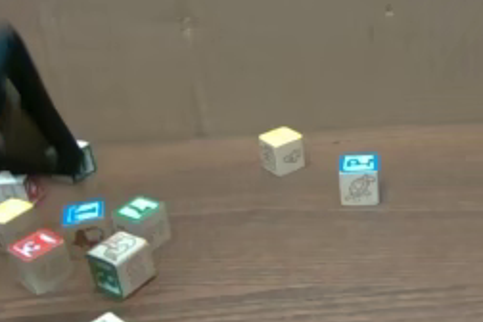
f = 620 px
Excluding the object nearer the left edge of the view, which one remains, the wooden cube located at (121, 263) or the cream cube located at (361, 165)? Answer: the cream cube
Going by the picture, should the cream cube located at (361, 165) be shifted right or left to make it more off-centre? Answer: right
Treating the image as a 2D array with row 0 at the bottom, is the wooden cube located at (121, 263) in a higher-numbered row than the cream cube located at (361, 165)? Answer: no
